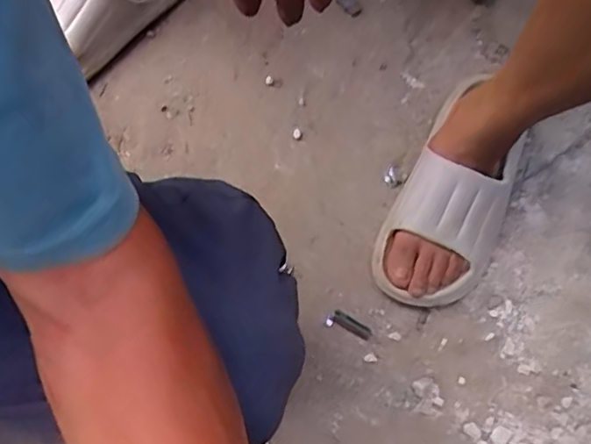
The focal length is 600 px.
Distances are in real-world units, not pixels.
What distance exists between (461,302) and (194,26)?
1.607 feet

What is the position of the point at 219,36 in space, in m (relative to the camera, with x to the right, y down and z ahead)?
(-0.100, -0.245, 0.795)

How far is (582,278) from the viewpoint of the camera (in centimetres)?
68.6

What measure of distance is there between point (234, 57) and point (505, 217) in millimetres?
396

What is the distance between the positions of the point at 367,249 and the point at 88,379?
0.43m

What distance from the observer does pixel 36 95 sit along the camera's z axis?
0.823 ft

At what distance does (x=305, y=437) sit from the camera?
24.97 inches

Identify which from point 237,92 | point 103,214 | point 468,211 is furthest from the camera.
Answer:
point 237,92

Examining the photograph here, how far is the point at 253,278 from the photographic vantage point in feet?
1.30

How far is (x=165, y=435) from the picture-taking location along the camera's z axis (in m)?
0.29

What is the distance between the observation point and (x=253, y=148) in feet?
2.48

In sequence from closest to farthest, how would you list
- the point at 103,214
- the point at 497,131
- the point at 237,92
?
the point at 103,214, the point at 497,131, the point at 237,92

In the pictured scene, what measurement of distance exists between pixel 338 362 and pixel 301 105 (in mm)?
323

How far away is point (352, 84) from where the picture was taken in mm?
809

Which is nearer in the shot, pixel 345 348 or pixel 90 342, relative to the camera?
pixel 90 342

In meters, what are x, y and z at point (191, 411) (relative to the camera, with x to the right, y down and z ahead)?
(-0.050, 0.091, 0.289)

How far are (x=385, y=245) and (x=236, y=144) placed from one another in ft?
0.76

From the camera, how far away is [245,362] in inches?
14.96

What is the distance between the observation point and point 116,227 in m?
0.28

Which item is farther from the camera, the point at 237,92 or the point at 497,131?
the point at 237,92

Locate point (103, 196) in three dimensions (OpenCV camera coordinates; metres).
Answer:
(-0.090, -0.012, 0.282)

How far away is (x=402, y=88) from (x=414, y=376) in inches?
13.99
